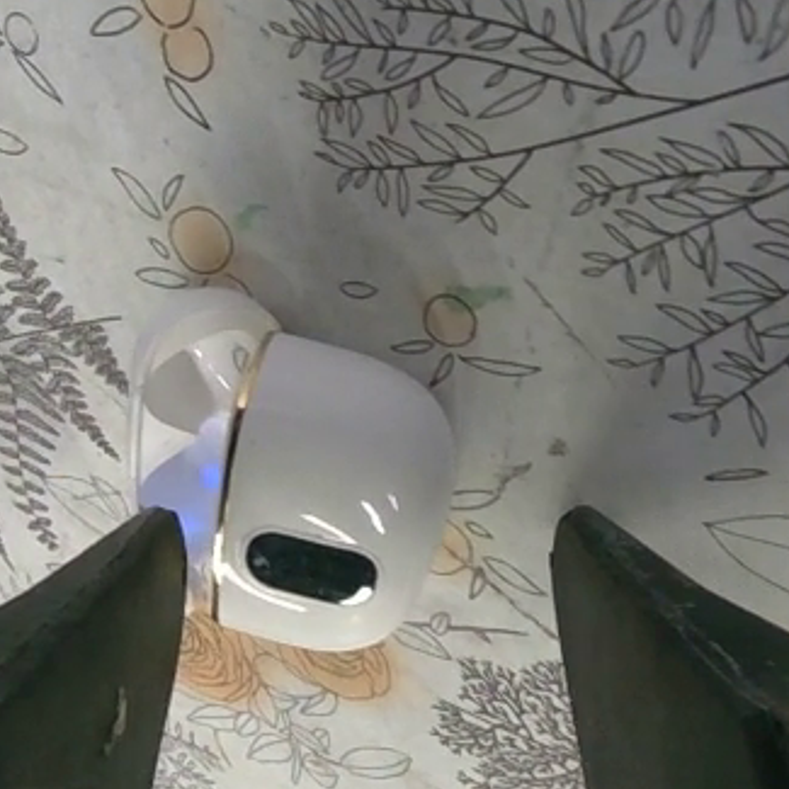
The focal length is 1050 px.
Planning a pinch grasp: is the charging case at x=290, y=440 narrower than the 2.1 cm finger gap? Nope
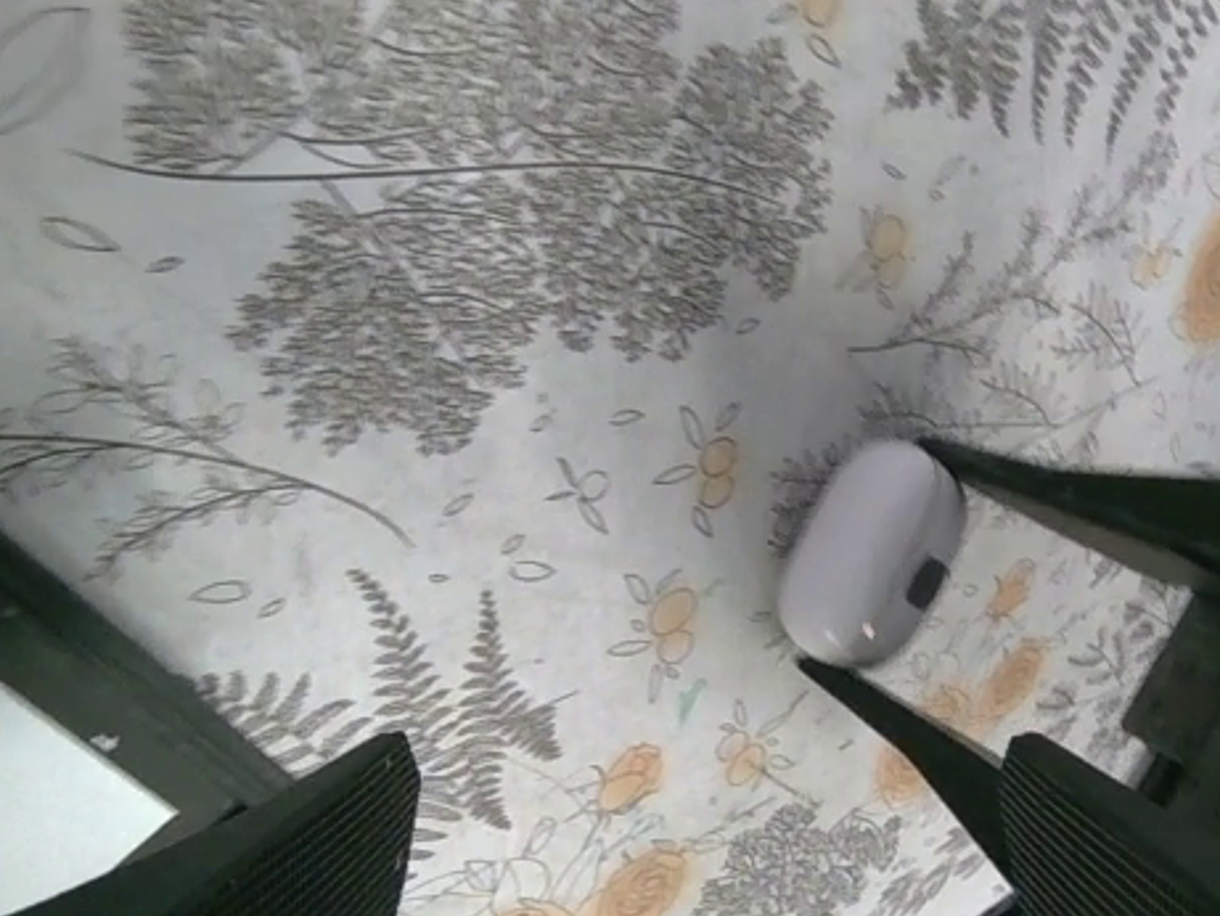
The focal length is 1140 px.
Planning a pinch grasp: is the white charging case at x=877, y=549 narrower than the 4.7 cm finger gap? Yep
